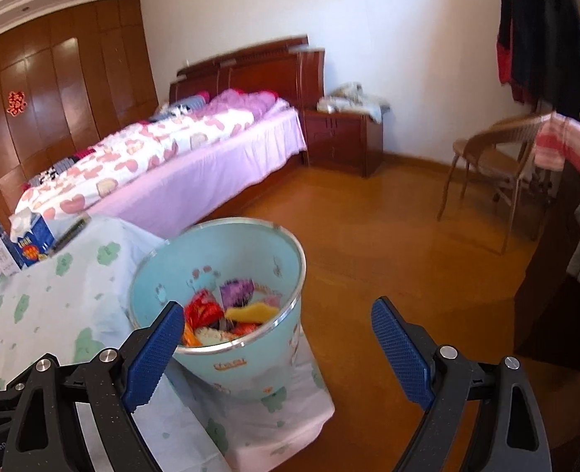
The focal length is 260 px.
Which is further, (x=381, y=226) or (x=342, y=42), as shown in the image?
(x=342, y=42)

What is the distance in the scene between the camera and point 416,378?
72 mm

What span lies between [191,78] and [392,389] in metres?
3.220

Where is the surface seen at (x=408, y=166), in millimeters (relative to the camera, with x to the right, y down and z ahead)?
(982, -569, 1915)

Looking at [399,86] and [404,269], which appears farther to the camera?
[399,86]

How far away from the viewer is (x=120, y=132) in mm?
1694

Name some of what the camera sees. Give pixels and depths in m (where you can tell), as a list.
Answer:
- draped tablecloth [49, 300]
- wrappers [228, 312]: 0.347 m
- bin [237, 371]: 0.254 m

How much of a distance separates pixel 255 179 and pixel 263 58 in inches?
47.94

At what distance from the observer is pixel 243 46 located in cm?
204.1

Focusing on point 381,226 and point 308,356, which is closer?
point 308,356

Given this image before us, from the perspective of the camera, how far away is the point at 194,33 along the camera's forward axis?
85.98 inches

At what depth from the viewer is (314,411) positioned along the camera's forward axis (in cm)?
33.5

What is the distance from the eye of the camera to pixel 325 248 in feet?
4.051

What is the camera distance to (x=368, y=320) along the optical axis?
87.4 cm

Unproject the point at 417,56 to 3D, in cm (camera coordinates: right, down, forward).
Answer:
(95.3, -128.9, 136.8)

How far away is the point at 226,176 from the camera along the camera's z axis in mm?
1396

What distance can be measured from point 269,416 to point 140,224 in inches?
39.54

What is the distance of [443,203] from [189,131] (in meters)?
1.435
